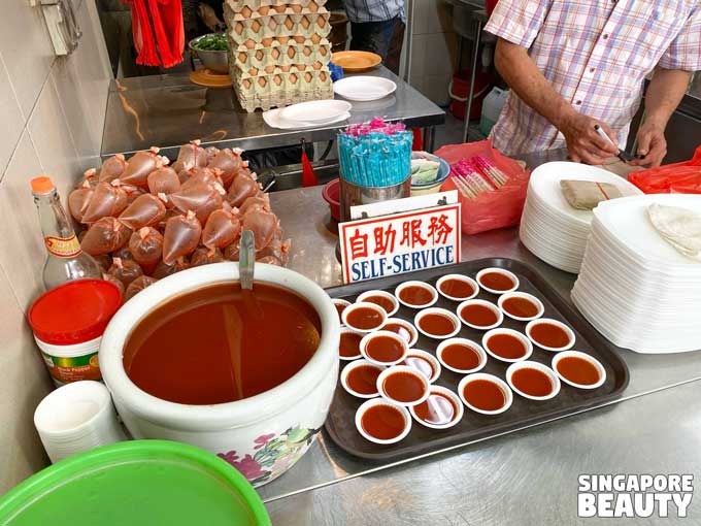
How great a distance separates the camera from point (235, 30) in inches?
83.1

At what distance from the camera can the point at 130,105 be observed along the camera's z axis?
2439 millimetres

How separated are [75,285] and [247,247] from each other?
1.00 feet

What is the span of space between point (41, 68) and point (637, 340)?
56.6 inches

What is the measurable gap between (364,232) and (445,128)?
14.0 feet

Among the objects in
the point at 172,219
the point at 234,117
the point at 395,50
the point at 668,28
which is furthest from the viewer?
the point at 395,50

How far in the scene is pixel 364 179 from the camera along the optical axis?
1.14 m

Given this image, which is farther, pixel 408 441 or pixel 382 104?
pixel 382 104

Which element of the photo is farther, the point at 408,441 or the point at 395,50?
the point at 395,50

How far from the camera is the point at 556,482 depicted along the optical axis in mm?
816

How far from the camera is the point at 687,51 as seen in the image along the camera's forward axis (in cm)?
192

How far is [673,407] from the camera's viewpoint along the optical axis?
93 cm

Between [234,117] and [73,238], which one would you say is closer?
[73,238]

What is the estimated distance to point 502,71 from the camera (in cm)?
204

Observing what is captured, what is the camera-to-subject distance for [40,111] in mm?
1127

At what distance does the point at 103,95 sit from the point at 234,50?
2.08 ft

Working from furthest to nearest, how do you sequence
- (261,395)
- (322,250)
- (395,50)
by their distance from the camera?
(395,50) > (322,250) > (261,395)

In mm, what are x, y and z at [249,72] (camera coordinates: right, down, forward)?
(-435, -823, 2232)

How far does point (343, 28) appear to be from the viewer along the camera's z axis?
13.2ft

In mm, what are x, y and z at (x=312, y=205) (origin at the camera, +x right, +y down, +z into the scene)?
(-112, -170, 1530)

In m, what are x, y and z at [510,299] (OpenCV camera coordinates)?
(0.35, 0.08, 1.13)

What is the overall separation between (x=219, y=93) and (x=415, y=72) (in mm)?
3307

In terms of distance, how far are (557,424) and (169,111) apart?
217 cm
